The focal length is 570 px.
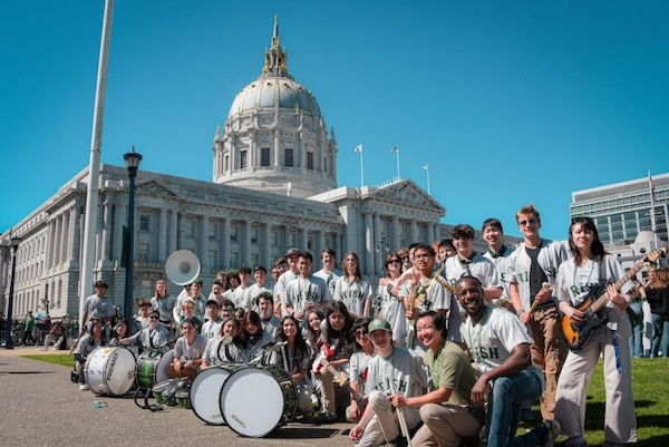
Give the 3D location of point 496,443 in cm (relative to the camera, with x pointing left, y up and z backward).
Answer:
(-142, -192, -499)

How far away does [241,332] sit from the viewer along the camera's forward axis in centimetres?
887

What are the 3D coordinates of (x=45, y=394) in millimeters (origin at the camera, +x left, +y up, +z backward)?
(5889, -3472, -11602)

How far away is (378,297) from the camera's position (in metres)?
10.9

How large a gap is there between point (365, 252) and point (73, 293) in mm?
33456

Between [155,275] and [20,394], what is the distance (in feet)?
150

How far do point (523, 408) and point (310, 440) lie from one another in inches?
102

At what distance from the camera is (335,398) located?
8.38 meters

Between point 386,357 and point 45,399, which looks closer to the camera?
point 386,357

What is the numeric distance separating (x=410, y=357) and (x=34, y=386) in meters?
10.5

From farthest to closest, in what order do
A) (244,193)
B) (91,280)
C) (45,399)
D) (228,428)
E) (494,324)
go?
(244,193)
(91,280)
(45,399)
(228,428)
(494,324)

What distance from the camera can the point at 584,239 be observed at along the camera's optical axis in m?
5.98

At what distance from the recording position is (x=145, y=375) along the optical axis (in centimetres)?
1045

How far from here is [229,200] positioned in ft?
207

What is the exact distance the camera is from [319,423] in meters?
8.16

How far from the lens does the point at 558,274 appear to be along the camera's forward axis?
20.8ft

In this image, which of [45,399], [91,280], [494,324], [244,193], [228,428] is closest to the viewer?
[494,324]

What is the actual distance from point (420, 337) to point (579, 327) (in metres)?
1.67

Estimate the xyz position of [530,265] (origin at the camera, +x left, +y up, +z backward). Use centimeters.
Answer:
(-247, -54, -721)

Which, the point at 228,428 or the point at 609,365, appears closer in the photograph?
the point at 609,365

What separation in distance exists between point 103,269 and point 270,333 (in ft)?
159

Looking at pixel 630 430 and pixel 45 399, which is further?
pixel 45 399

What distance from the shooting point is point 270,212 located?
65562mm
